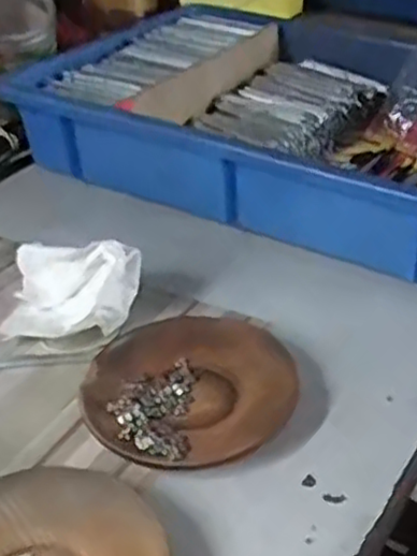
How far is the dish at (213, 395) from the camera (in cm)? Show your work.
Edge pixels: (79, 391), (298, 391)
Physical span ≈ 12.3 cm
Span in pixels = 298 − 79 = 219 px
Focal length ≈ 730 px
Depth = focal length × physical span ÷ span in pixels = 730 × 12.3 ÷ 219 = 41.0 cm
